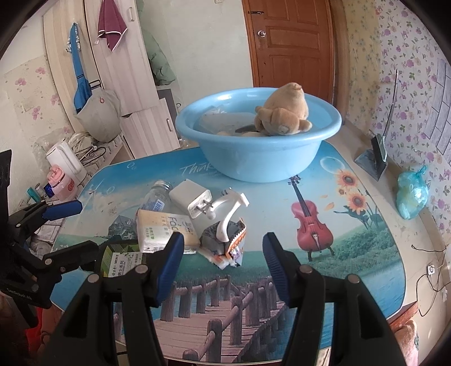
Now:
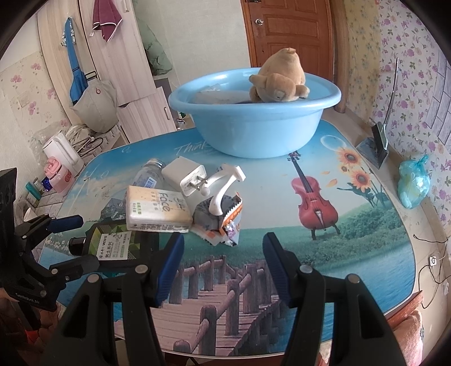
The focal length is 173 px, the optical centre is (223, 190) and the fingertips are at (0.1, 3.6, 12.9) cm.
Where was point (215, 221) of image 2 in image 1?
[222, 246]
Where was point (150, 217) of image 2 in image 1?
[161, 241]
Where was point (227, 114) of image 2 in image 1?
[233, 145]
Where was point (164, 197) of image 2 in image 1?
[173, 222]
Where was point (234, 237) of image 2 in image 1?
[238, 259]
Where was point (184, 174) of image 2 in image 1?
[192, 198]
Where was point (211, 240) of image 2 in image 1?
[219, 264]
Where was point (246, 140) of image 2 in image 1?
[250, 166]
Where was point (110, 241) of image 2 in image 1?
[122, 260]
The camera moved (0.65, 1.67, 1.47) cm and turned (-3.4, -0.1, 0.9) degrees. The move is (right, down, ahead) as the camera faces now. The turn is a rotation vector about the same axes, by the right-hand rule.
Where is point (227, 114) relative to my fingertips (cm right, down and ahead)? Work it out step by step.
Match in image 1: (233, 145)
Lens distortion: too large to triangulate
Depth by eye ~ 14.4 cm
Right of the camera ~ 0.4 cm
Down from the camera ~ -6.8 cm
From the fingertips = (right, down, depth) - fingertips = (0.4, -6.8, 14.4) - (0.1, 3.6, 12.9) = (0.3, -10.4, 1.5) cm
Would closing now pinch that exact spot? no
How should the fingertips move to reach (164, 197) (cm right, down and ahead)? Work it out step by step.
Match in image 1: (173, 222)
Lens distortion: small
Without the rotation = (173, 222) rotated by (3.4, 0.1, -0.9) degrees = (174, 212)
Disparity in y = 212 - 197 = 15 px
Pixels from centre = 212 - 190 = 22 px
Depth = (focal length * move down - pixels from centre * move ahead) / disparity = (173 * 1.67 - 22 * 1.47) / 15 = (288.91 - 32.34) / 15 = 256.57 / 15 = 17.1 cm
Right of the camera ~ -6.1 cm
Down from the camera ~ 0.8 cm
From the fingertips = (right, down, depth) - fingertips = (-6.1, 0.8, 17.1) - (0.1, 3.6, 12.9) = (-6.2, -2.8, 4.2) cm
Would closing now pinch that exact spot? no
